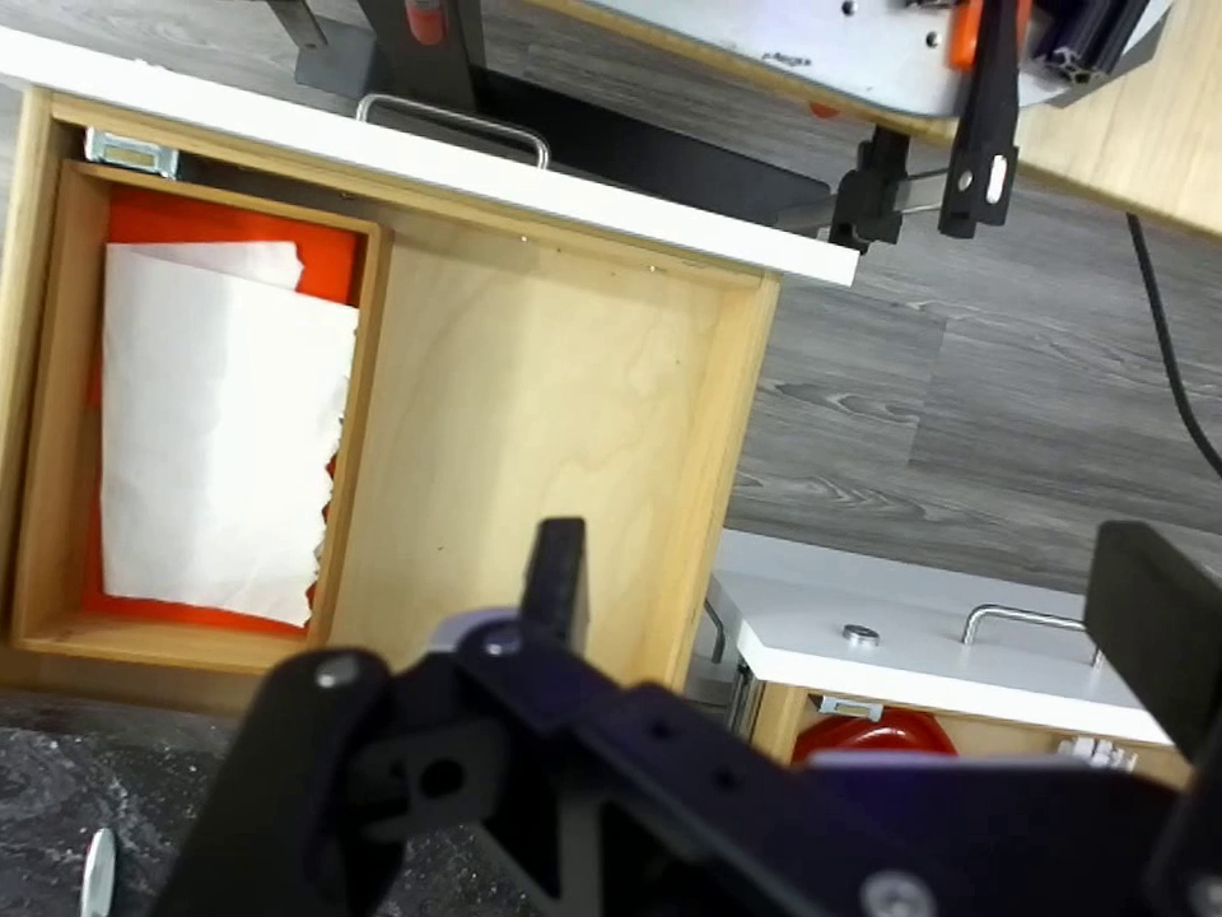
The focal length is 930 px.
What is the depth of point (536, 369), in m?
0.578
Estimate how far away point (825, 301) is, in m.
1.349
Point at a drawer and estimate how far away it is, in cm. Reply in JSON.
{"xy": [563, 335], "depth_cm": 57.7}
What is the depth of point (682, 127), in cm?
126.7
